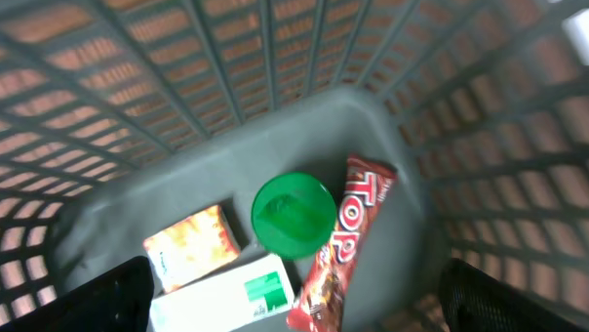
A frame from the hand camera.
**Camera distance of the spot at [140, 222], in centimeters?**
About 32.5 centimeters.

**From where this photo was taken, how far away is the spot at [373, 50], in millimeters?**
About 288 millimeters.

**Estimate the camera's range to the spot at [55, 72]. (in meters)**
About 0.151 meters.

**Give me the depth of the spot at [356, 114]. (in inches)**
About 14.0 inches.

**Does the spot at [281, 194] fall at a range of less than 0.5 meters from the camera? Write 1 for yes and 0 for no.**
1

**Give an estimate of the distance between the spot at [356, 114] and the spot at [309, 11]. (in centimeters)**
About 17.6 centimeters.

